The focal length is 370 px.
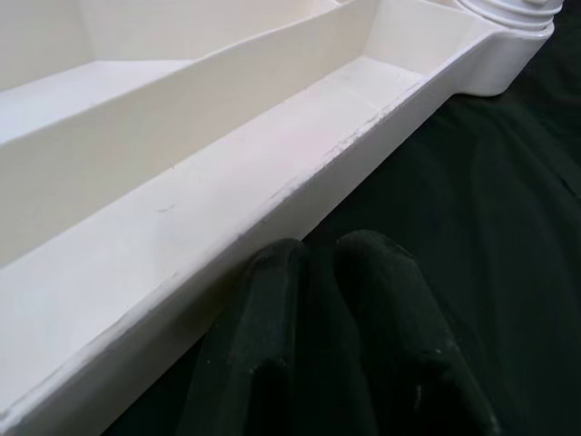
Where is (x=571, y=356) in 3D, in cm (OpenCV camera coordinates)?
(10.2, 5.2, 13.2)

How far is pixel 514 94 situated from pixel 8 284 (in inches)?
12.39

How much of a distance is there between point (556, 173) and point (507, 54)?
0.085 m

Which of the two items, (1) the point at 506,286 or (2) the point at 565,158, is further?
(2) the point at 565,158

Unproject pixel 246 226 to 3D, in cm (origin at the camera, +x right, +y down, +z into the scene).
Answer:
(-1.0, 0.3, 8.1)

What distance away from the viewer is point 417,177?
0.185m

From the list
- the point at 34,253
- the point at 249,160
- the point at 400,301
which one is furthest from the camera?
the point at 249,160

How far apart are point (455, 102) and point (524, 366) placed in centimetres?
18.0

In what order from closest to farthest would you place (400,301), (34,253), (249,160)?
(400,301) < (34,253) < (249,160)

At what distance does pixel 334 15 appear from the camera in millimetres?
227

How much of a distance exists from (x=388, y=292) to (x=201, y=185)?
113 millimetres

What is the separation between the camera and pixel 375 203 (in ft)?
0.553

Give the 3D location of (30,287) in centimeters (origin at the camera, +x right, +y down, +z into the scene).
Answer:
(-8.6, 2.4, 12.0)

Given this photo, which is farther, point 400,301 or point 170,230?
point 170,230

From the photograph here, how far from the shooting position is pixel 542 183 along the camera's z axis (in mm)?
201

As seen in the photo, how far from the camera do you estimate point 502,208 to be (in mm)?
179

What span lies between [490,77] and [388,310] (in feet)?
0.813

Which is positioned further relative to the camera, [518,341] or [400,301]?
[518,341]

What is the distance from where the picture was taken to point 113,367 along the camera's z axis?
64 mm

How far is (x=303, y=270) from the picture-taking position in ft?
0.257

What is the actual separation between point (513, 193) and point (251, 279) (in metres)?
0.175

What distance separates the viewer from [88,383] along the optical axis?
0.201 ft

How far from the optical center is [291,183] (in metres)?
0.089
